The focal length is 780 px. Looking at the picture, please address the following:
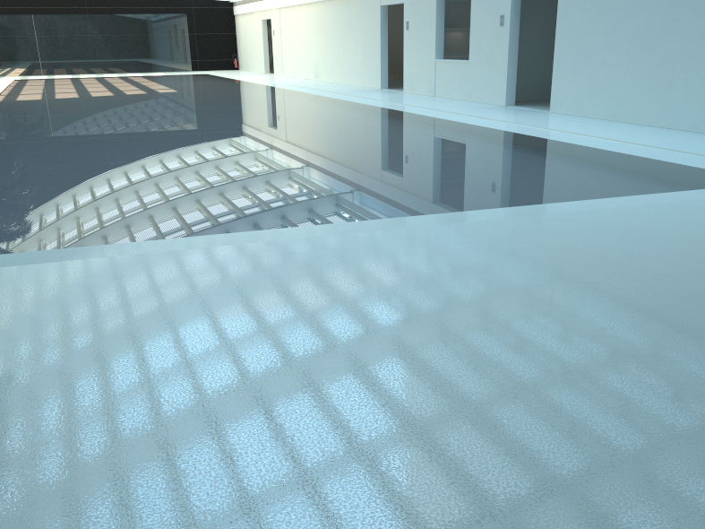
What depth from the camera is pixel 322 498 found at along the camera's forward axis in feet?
8.12

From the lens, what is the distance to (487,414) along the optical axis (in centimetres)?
304

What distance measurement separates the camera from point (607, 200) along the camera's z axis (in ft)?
24.4

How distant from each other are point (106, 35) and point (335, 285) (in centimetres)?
3828

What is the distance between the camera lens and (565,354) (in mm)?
3646

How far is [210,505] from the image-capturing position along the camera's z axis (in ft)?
8.04

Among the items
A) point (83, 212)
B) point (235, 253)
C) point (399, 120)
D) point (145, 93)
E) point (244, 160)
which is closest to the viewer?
point (235, 253)

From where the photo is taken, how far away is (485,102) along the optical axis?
18439mm

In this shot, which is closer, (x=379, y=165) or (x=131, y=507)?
(x=131, y=507)

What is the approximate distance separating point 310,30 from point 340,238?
2604 cm

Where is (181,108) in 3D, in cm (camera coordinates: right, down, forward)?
(-404, -363, 1928)

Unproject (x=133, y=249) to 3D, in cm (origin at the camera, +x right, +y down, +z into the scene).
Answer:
(-162, -10, 590)

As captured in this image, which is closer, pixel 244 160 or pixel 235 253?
pixel 235 253

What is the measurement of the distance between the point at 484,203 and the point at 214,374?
177 inches

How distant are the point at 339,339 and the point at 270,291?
0.93 m

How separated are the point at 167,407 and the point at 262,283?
1778 mm

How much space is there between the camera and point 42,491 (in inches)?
101

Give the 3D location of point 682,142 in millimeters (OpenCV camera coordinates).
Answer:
(4594, -1679, 11188)

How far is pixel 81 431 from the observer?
2.98 metres

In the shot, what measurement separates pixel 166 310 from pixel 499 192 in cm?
448

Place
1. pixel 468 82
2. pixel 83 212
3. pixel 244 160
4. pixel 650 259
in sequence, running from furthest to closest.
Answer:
pixel 468 82 > pixel 244 160 > pixel 83 212 > pixel 650 259

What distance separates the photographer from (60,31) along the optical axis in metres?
38.9

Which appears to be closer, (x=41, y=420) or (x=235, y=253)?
(x=41, y=420)
